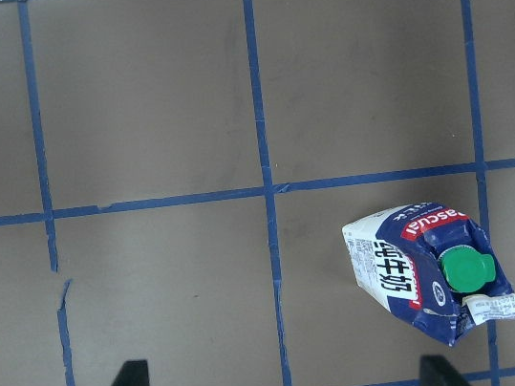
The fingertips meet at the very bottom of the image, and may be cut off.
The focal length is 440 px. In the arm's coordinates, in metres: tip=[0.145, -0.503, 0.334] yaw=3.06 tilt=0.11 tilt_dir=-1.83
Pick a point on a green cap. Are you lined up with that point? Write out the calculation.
Green cap: at (468, 268)
Going straight down, the gripper lands at: (257, 263)
Gap right in the image ≈ 0.140 m
Gap up in the image ≈ 0.013 m
Image right, in the arm's axes = (cos(yaw), sin(yaw)) = (cos(3.06), sin(3.06)) = (-0.997, 0.082)
Image up, in the arm's axes = (-sin(yaw), cos(yaw)) = (-0.082, -0.997)
Move = gap right × image right + gap up × image up = 0.140 × (-0.997, 0.082) + 0.013 × (-0.082, -0.997) = (-0.141, -0.001) m
New position = tip + move = (0.145, -0.503) + (-0.141, -0.001) = (0.004, -0.504) m
Length of the move = √((-0.141)² + (-0.001)²) = 0.141 m
Lined up (within 0.02 m)? 0.141 ≥ 0.02, so no
